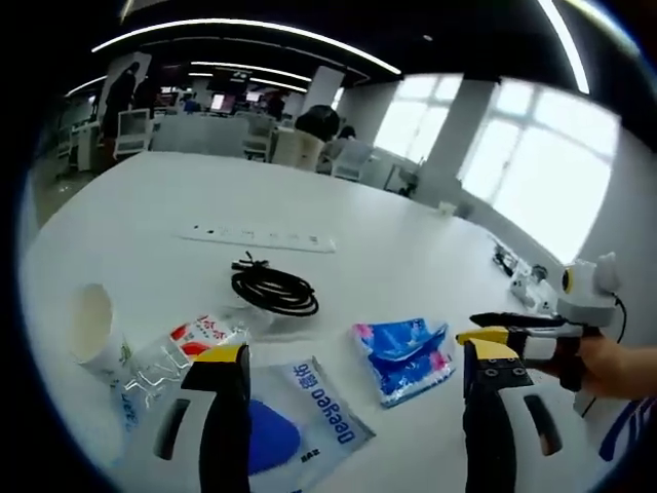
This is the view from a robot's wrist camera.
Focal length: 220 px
1. Which is at a greater distance from the camera, point column 190, row 134 or point column 326, row 153? Tell me briefly.
Looks like point column 326, row 153.
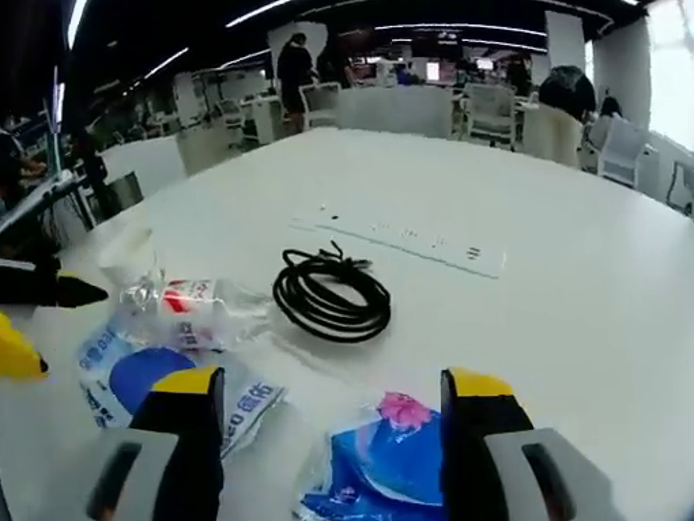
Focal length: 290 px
2. Which is at a greater distance from the camera, point column 207, row 106 or point column 166, row 286? Tell me briefly.
Looks like point column 207, row 106.
